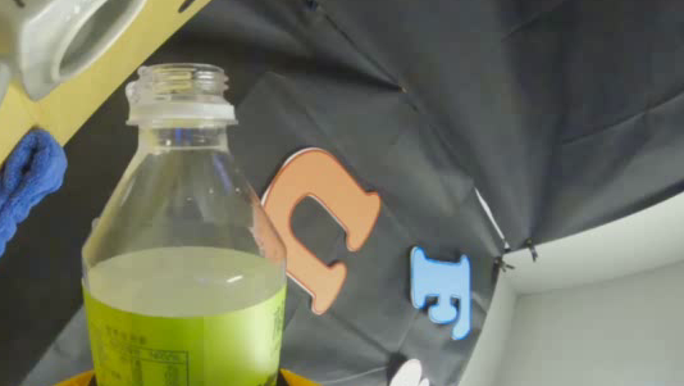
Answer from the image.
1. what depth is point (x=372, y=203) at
106.5 cm.
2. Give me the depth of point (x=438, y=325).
123.8 cm.
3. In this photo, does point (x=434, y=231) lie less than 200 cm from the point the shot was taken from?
Yes.
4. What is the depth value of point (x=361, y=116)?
109.5 cm.
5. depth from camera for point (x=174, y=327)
8.8 cm.
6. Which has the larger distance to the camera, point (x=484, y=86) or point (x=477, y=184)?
Point (x=477, y=184).
